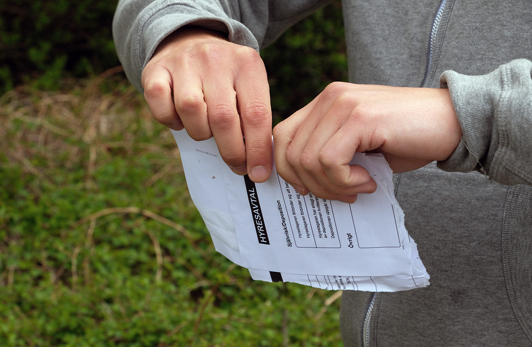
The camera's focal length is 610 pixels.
What's the distance from my viewpoint to the paper document, in cm? Format: JSON
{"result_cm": 47.6}
Which is farther out, point (510, 95) or point (383, 45)? Format: JSON
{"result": "point (383, 45)"}
Estimate the camera's range to point (206, 126). [cm] Format: JSON
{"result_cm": 44.7}
